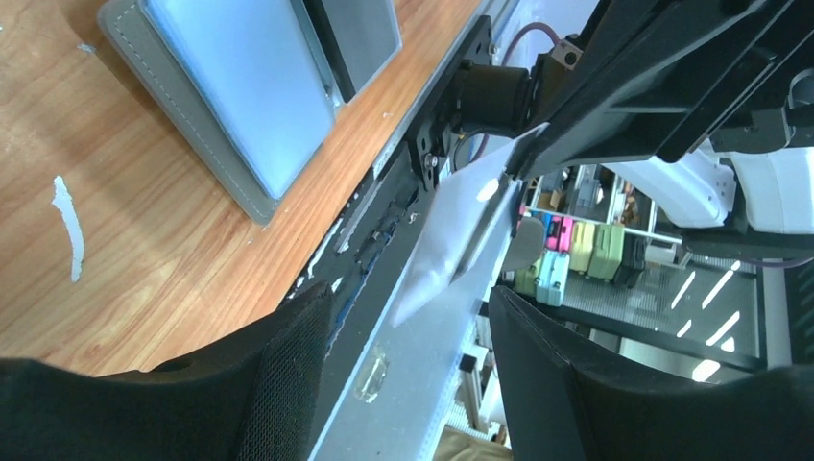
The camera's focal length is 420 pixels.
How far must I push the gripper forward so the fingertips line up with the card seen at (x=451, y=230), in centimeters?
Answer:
Approx. 1.7 centimeters.
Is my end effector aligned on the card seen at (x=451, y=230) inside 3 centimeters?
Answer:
Yes.
